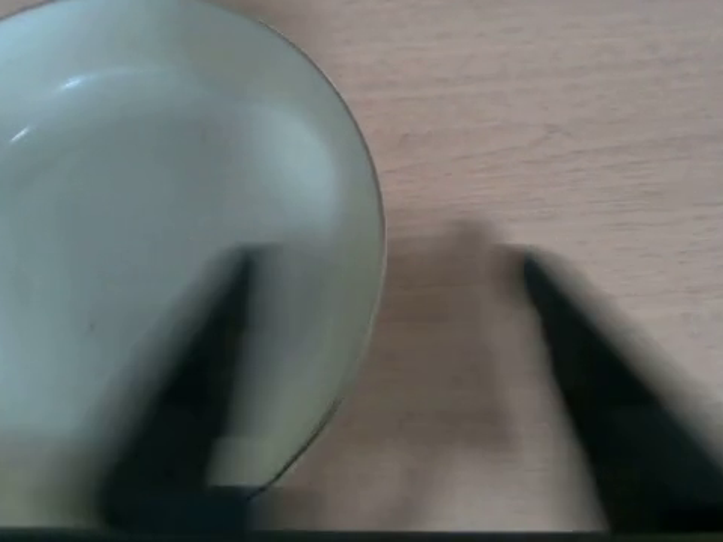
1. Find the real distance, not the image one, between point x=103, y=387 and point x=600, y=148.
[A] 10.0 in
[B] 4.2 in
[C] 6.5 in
C
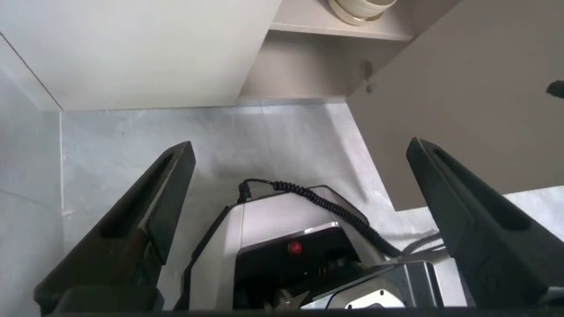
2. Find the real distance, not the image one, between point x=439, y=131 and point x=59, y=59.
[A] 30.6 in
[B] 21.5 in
A
